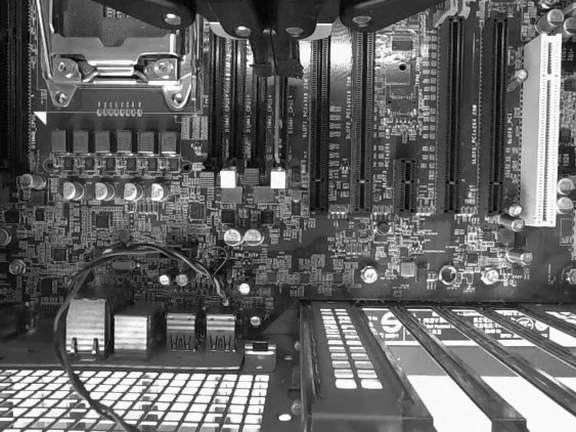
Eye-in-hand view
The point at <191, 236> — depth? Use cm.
19.5cm

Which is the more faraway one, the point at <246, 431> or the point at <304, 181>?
The point at <304, 181>

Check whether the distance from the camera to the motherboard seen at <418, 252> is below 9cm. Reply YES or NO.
NO

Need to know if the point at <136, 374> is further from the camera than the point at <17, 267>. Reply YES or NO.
NO

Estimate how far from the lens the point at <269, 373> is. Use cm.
15.7cm

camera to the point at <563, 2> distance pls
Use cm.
18.8cm

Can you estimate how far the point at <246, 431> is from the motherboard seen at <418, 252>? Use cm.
11.7cm

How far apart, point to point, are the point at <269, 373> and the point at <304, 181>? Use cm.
8.7cm

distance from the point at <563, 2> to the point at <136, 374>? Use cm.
25.4cm

